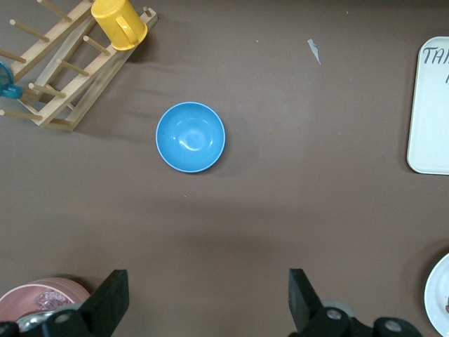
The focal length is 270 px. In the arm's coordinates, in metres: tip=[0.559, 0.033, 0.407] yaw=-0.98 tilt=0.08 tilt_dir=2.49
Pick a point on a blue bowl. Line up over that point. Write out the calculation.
Blue bowl: pixel (191, 137)
Spot straight below the gripper: (236, 179)
Offset right in the image ≈ -0.090 m
Offset up in the image ≈ 0.090 m
Image right, in the arm's axes = (cos(yaw), sin(yaw)) = (cos(-0.98), sin(-0.98)) = (0.557, -0.830)
Image up, in the arm's axes = (-sin(yaw), cos(yaw)) = (0.830, 0.557)
Move = offset right × image right + offset up × image up = -0.090 × (0.557, -0.830) + 0.090 × (0.830, 0.557) = (0.025, 0.125) m
New position = tip + move = (0.559, 0.033) + (0.025, 0.125) = (0.584, 0.158) m
Distance to move = √(0.025² + 0.125²) = 0.127 m
Lined up before moving (within 0.02 m)? 0.127 ≥ 0.02, so no
